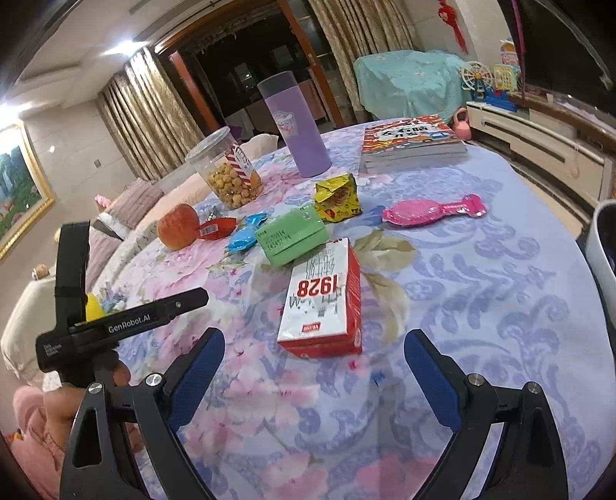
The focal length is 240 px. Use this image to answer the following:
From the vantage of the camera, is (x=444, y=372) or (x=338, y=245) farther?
(x=338, y=245)

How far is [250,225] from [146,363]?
0.765ft

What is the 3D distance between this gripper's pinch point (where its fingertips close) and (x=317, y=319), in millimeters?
15

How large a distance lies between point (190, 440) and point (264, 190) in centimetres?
42.5

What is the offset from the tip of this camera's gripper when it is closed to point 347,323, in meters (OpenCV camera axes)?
(0.019, -0.002, 0.004)

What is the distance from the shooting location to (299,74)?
264.5 centimetres

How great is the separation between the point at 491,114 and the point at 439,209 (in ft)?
5.102

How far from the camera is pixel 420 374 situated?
0.296 feet

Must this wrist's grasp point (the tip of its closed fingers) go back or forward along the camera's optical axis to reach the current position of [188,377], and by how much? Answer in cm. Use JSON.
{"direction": "back", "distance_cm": 5.6}

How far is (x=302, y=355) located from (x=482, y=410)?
0.124 meters

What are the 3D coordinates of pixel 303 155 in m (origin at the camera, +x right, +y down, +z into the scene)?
(-0.016, -0.188, 0.379)

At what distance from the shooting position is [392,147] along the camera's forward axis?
11.85 inches

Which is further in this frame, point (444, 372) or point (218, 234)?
point (218, 234)

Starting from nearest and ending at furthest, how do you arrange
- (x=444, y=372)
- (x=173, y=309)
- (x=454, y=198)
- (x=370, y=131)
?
1. (x=444, y=372)
2. (x=173, y=309)
3. (x=454, y=198)
4. (x=370, y=131)

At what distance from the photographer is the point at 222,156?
0.371m

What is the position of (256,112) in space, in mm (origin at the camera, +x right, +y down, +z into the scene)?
(-889, -2403, 3111)

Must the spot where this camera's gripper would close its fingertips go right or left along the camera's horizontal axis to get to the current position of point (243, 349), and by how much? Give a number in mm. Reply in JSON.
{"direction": "left", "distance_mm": 61}

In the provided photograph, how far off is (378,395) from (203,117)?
2980mm

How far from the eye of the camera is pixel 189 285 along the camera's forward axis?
293 millimetres

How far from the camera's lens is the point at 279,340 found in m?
0.145

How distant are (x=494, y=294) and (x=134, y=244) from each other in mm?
1755

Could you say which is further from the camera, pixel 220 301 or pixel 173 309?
pixel 220 301

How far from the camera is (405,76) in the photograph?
129.2 cm

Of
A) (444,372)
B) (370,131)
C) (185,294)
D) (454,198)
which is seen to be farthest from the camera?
(370,131)

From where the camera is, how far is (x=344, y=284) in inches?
6.03

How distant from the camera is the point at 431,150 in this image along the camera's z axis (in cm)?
27.4

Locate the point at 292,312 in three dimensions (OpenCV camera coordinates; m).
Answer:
(-0.014, 0.033, 0.157)
